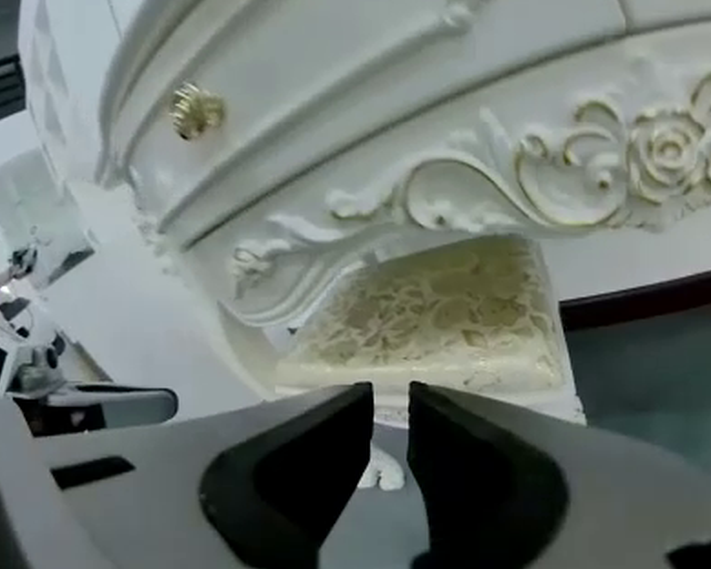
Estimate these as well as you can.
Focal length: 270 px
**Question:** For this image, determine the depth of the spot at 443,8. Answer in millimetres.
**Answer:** Approx. 71 mm

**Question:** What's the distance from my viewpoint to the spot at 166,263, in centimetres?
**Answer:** Approx. 33.6 cm

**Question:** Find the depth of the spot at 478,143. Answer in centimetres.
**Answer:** Approx. 10.4 cm

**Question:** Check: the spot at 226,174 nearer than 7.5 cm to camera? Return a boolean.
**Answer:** False

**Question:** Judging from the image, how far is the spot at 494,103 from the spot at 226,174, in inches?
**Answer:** Approx. 6.2 in

